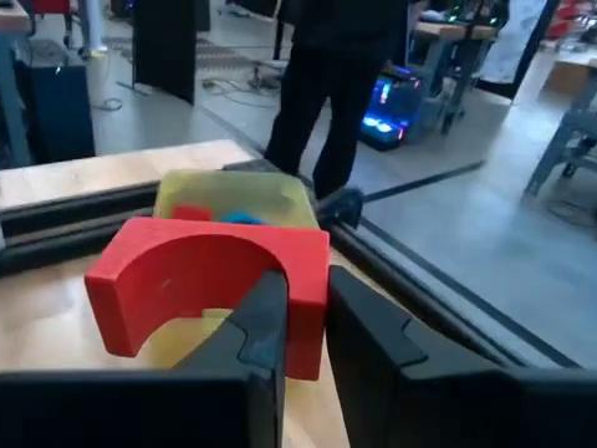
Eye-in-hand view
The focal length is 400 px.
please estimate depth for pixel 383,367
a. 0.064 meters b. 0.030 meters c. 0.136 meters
a
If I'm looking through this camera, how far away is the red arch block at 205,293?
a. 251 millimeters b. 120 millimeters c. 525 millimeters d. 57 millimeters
b
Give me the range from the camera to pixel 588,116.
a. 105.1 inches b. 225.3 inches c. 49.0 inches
a
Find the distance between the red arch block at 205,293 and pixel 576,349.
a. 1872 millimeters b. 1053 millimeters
a
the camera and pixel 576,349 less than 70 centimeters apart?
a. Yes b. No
b
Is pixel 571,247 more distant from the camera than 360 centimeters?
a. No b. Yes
a
